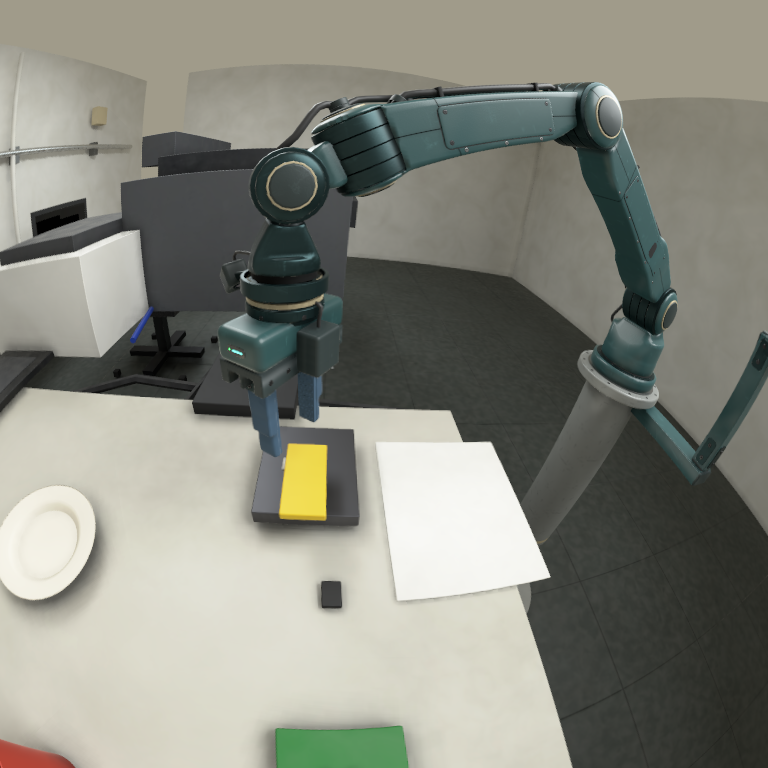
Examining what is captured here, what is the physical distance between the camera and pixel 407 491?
0.463 metres

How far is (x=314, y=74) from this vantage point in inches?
127.05

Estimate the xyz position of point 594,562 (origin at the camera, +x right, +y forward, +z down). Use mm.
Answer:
(891, 1151, 756)

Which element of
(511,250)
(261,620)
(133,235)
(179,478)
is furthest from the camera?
(511,250)

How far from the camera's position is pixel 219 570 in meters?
0.324

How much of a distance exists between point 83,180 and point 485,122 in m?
4.606

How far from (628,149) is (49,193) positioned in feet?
14.124

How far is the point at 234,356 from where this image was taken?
9.30 inches

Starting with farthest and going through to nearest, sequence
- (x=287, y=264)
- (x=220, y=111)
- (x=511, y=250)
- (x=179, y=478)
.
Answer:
(x=511, y=250)
(x=220, y=111)
(x=179, y=478)
(x=287, y=264)

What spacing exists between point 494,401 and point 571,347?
1.573m

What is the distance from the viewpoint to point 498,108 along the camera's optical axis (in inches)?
8.19

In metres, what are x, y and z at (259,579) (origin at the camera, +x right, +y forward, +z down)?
(-0.138, 0.327, 0.216)

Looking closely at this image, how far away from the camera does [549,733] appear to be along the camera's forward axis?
192 millimetres

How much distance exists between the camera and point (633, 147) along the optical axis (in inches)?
91.29

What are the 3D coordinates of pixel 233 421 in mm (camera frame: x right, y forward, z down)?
(-249, 536, 62)

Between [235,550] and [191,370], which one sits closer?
[235,550]

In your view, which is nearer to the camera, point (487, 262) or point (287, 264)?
point (287, 264)

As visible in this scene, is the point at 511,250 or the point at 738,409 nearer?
the point at 738,409

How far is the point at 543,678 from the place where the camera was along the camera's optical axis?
248mm

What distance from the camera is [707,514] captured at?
52.90 inches

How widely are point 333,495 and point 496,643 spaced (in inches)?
10.33

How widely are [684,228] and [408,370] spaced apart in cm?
271.5

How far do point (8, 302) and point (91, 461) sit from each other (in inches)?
23.38
